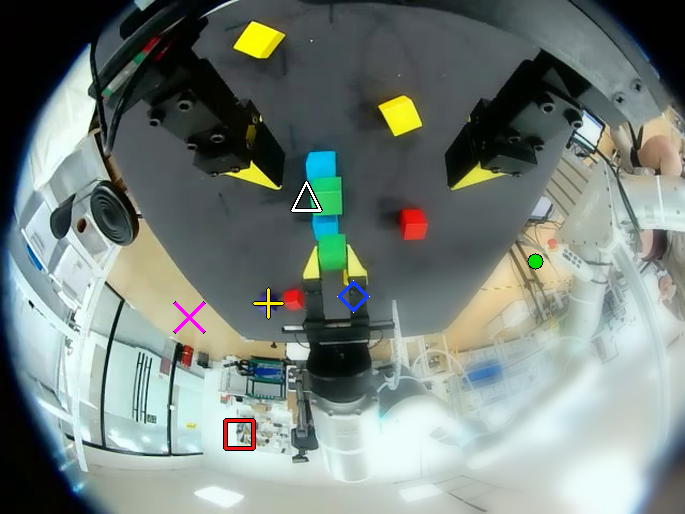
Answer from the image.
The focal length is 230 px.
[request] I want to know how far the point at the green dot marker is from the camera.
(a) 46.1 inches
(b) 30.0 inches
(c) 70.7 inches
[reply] c
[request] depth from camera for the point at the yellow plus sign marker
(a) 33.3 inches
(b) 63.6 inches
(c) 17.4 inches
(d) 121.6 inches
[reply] c
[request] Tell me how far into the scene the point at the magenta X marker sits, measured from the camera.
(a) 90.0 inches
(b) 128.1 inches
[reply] a
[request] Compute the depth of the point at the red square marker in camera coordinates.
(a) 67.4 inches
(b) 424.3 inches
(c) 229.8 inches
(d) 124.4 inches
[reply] d
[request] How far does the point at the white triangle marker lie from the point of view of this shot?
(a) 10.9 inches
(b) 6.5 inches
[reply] a
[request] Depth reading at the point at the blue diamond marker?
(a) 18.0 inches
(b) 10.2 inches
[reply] b
